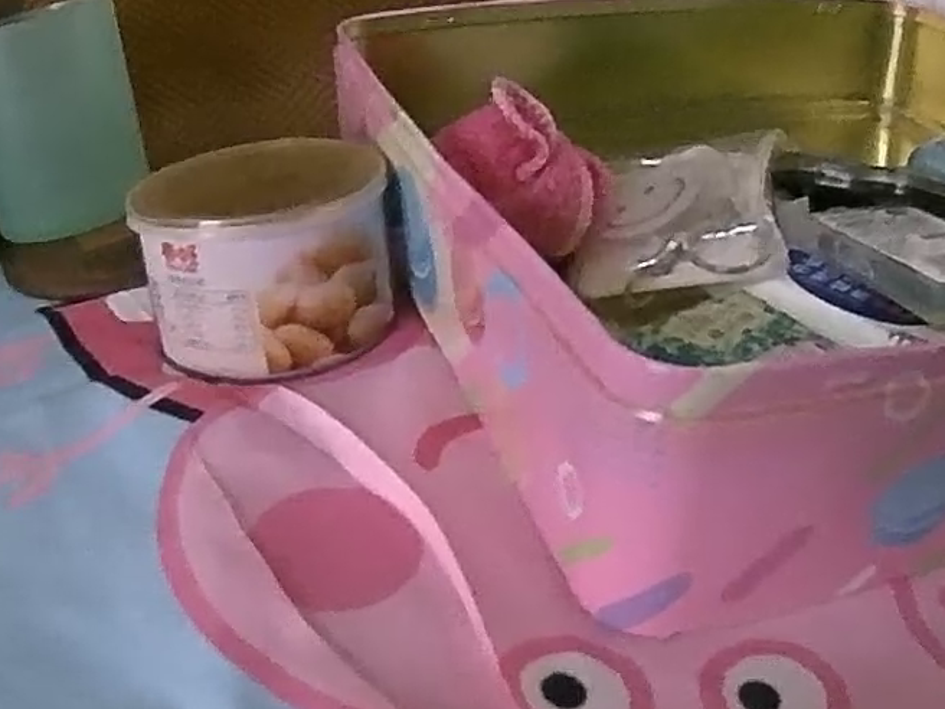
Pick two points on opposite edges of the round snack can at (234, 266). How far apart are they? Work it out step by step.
Actual span ≈ 7.5 cm
Opposite edges: (148, 284), (388, 236)
Apparent span = √((388 - 148)² + (284 - 236)²) = 245 px
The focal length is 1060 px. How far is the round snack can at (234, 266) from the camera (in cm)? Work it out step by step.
Distance = focal length × actual span / apparent span = 1060 × 7.5 / 245 = 32.4 cm
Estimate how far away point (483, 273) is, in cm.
25.3
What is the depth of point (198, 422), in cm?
30.0
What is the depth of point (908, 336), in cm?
27.8
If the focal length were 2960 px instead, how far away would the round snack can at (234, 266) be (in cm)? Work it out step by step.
Distance = focal length × actual span / apparent span = 2960 × 7.5 / 245 = 90.6 cm
